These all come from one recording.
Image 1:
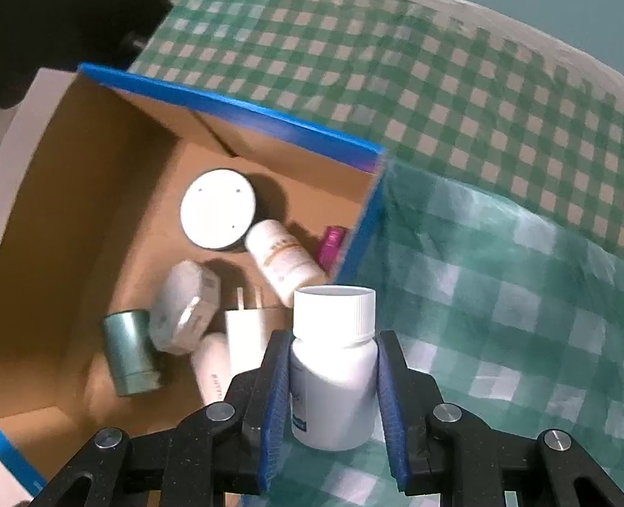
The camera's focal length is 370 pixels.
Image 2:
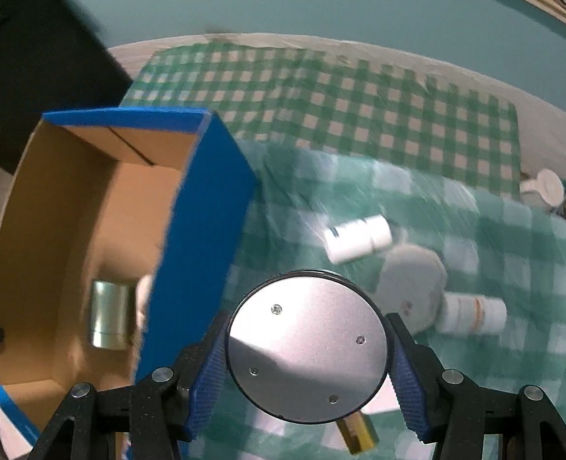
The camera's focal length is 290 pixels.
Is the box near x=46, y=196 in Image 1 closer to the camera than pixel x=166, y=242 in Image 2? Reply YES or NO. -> NO
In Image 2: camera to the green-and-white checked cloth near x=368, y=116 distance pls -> 63 cm
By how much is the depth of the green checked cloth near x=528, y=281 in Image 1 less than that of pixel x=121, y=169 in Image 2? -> 6 cm
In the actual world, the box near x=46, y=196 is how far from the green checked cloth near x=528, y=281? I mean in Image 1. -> 36 cm
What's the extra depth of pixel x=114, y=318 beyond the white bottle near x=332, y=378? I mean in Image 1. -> 15 cm
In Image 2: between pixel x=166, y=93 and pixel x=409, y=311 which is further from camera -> Pixel x=166, y=93
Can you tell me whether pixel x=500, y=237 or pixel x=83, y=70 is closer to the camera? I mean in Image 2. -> Pixel x=500, y=237
